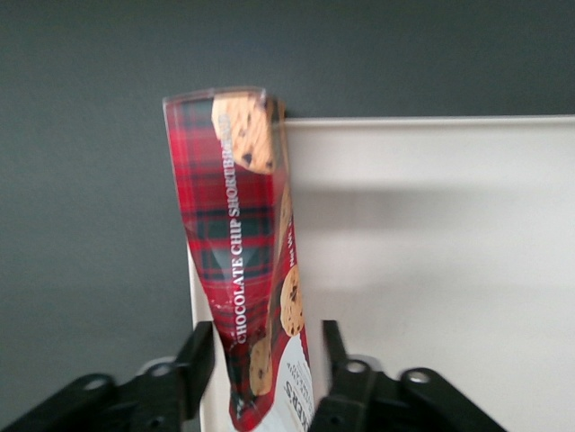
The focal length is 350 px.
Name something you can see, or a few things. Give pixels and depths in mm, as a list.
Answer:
- box [239, 244]: 127 mm
- tray [431, 271]: 229 mm

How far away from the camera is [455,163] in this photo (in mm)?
218

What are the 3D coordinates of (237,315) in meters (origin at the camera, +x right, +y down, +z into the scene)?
(-0.020, 0.036, 0.133)

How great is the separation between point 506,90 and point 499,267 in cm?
11.1

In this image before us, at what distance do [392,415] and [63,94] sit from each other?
24.8 cm

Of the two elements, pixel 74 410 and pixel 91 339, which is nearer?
pixel 74 410

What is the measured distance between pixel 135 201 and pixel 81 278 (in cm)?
6.7

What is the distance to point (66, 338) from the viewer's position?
0.800 ft

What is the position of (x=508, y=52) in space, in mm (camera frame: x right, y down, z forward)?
(131, -101, 208)

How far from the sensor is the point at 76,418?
93 millimetres

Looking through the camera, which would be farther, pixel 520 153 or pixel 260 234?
pixel 520 153

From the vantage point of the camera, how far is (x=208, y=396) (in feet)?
0.793

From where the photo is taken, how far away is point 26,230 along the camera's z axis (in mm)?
232

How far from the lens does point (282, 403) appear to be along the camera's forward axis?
15.8cm

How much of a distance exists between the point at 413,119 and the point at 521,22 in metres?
0.082

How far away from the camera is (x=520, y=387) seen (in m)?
0.240

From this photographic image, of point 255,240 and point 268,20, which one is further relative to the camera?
point 268,20

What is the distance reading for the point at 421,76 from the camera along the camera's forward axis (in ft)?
0.692
